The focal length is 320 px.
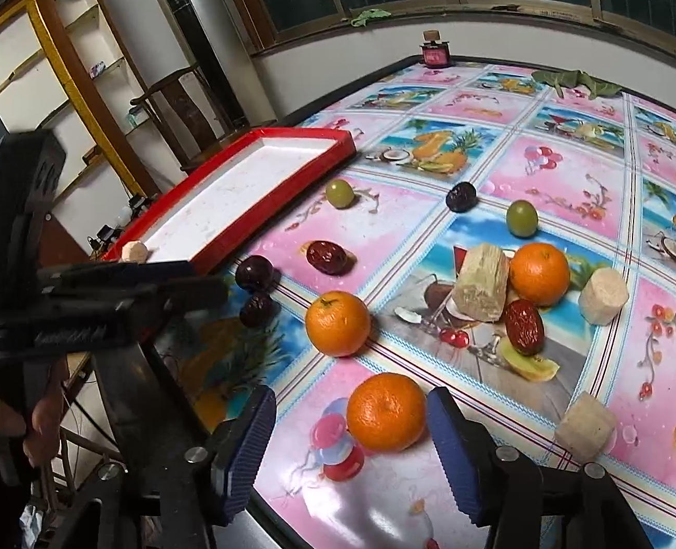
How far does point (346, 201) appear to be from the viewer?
0.271m

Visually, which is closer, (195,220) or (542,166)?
(542,166)

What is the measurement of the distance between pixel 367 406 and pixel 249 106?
2.156m

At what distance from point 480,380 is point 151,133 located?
2.213m

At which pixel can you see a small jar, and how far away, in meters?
[436, 52], 0.534 meters

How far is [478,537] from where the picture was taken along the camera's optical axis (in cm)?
9.1

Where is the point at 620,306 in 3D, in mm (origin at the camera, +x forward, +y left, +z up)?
(119, -150, -12)

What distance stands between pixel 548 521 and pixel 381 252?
0.198 metres

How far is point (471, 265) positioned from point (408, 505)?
12.6 cm

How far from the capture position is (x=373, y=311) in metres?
0.195

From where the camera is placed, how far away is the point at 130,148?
158.9 cm

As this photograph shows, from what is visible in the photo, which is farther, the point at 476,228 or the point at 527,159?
the point at 527,159

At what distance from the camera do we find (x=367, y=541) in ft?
0.346

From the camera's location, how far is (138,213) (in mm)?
1632

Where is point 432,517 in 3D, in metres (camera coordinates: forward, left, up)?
(0.106, -0.041, -0.106)

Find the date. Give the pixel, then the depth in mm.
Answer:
(256,310), 208 mm

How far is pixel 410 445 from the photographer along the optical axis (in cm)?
13.3

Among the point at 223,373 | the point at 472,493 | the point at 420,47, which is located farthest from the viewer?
the point at 420,47

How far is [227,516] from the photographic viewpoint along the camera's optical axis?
0.055m
